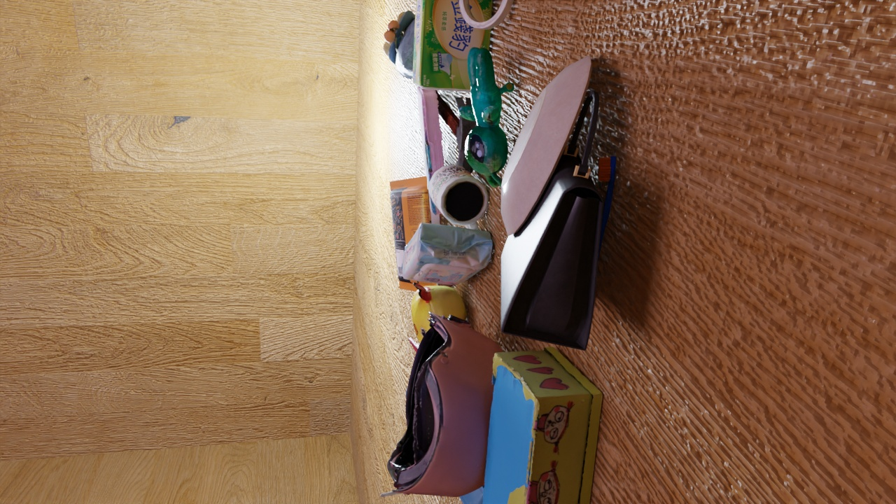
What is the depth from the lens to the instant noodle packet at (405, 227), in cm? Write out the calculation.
Opposite edges: (401, 179), (411, 290)
Actual span across the line of sight ≈ 21.5 cm
Span in pixels = sqrt((411 - 401)^2 + (290 - 179)^2) = 111 px
Focal length ≈ 640 px
Depth = focal length * actual span / span in pixels = 640 * 21.5 / 111 = 124.0 cm
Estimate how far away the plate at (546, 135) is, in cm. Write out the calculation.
Opposite edges: (590, 57), (507, 234)
Actual span across the line of sight ≈ 19.4 cm
Span in pixels = sqrt((590 - 507)^2 + (234 - 57)^2) = 195 px
Depth = focal length * actual span / span in pixels = 640 * 19.4 / 195 = 63.7 cm
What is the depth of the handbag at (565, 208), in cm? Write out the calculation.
Opposite edges: (588, 90), (557, 344)
Actual span across the line of sight ≈ 23.0 cm
Span in pixels = sqrt((588 - 557)^2 + (344 - 90)^2) = 256 px
Depth = focal length * actual span / span in pixels = 640 * 23.0 / 256 = 57.5 cm
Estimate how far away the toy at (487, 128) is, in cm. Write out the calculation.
Opposite edges: (489, 52), (479, 174)
Actual span across the line of sight ≈ 16.4 cm
Span in pixels = sqrt((489 - 479)^2 + (174 - 52)^2) = 122 px
Depth = focal length * actual span / span in pixels = 640 * 16.4 / 122 = 86.0 cm
